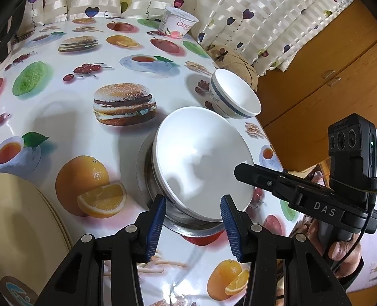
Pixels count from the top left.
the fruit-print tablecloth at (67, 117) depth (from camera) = 5.9 inches.
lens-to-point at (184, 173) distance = 6.8 inches.
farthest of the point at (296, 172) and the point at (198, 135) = The point at (296, 172).
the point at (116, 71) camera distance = 8.6 inches.
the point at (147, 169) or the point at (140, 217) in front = The point at (140, 217).
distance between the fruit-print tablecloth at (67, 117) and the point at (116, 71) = 4.7 inches.
